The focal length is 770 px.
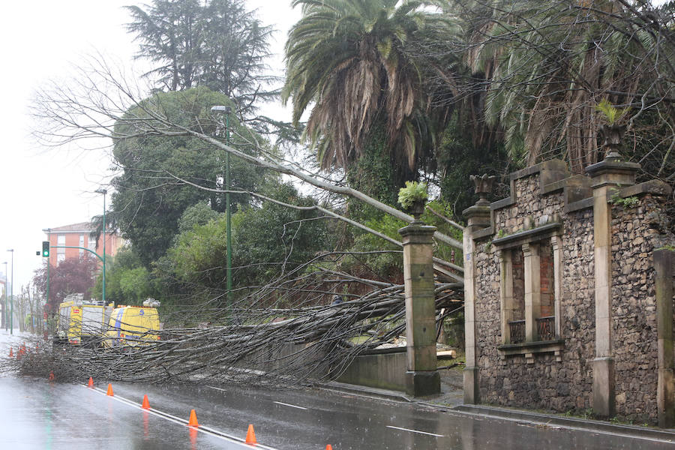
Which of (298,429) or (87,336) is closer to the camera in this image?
(298,429)

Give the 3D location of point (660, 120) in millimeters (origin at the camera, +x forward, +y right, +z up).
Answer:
(19406, 8171, 2648)

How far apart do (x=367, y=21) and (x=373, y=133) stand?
4.95 meters

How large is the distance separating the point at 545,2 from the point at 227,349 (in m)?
12.2

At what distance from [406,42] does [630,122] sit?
637 inches

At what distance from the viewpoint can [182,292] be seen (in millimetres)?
47062

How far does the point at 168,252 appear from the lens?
49969 mm

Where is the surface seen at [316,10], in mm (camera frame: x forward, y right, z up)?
(33469, -900, 9378)

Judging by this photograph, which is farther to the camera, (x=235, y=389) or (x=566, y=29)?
(x=235, y=389)

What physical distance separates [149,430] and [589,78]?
566 inches

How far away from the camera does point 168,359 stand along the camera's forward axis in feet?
68.6

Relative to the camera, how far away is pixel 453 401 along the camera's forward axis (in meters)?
19.0

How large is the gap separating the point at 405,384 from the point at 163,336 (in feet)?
27.5

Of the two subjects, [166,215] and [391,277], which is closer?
[391,277]

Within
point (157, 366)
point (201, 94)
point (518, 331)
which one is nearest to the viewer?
point (518, 331)

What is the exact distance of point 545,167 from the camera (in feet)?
53.8

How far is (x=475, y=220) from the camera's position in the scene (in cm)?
1939

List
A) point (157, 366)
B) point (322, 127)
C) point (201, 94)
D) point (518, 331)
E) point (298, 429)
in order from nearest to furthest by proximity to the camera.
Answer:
point (298, 429)
point (518, 331)
point (157, 366)
point (322, 127)
point (201, 94)

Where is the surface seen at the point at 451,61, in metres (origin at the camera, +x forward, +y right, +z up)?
(33.56, 5.01, 7.14)

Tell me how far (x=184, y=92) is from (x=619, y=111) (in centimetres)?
3801

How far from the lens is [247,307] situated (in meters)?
22.4

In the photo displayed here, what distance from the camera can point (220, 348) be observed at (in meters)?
21.2

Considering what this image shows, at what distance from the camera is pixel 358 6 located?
109 feet
